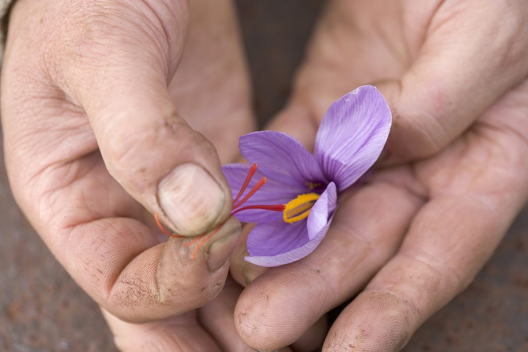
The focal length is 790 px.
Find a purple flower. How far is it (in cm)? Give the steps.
Pixel: (304, 177)
Opposite edges: (246, 260), (380, 95)
Apparent size = √((380 − 246)² + (260 − 95)²) = 213 px
True size ≈ 5.4 cm
Distance = focal length × true size ÷ apparent size = 790 × 5.4 ÷ 213 = 20.0 cm
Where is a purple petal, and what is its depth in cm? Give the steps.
Pixel: (352, 135)
Opposite edges: (332, 180), (374, 87)
Apparent size = √((374 − 332)² + (180 − 87)²) = 102 px
True size ≈ 2.5 cm
Distance = focal length × true size ÷ apparent size = 790 × 2.5 ÷ 102 = 19.4 cm
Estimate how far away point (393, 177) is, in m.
0.232
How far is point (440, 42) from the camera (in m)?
0.214
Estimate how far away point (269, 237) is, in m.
0.202
